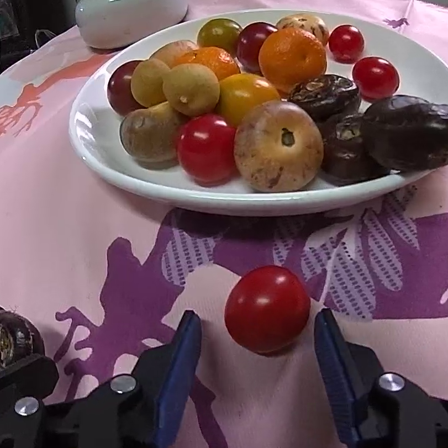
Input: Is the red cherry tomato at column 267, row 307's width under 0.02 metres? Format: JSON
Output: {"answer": false}
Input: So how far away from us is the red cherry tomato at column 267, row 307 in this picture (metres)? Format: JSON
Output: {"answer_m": 0.108}
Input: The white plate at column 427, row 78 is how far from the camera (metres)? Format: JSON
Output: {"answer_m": 0.198}
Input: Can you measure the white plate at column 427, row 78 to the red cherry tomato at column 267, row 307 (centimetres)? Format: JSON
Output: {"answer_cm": 19.7}
